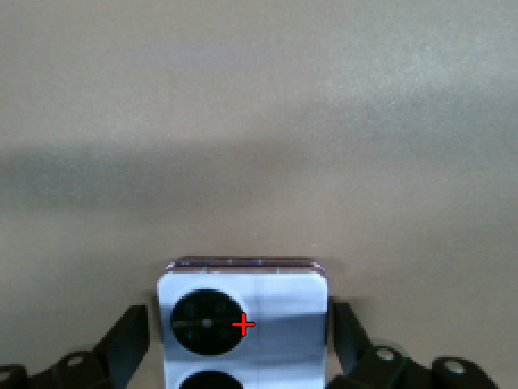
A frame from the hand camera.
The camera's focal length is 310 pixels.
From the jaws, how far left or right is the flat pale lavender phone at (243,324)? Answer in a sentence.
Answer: I'd say 0.3cm to the right.
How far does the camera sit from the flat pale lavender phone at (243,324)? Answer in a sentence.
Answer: I'd say 13.0cm.
